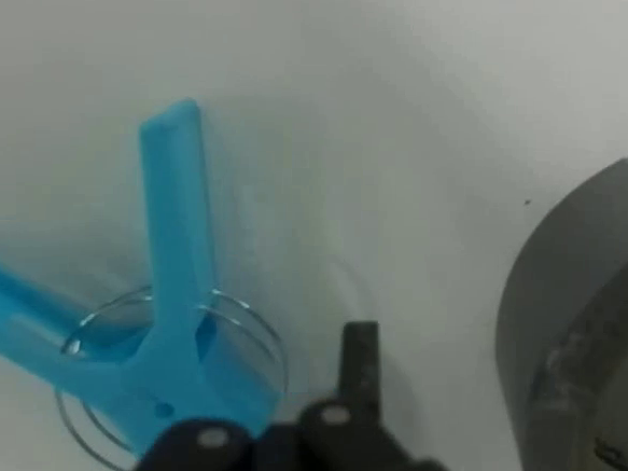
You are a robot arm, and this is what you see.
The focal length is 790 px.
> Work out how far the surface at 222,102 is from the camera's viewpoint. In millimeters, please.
approximately 183 millimeters
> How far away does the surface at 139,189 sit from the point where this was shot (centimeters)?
approximately 19.2 centimeters
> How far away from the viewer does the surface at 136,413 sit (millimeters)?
approximately 192 millimeters
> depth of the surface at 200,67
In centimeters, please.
approximately 18.1 centimeters
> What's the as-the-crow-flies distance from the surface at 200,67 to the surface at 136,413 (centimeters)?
approximately 8.3 centimeters
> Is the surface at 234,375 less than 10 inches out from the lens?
yes
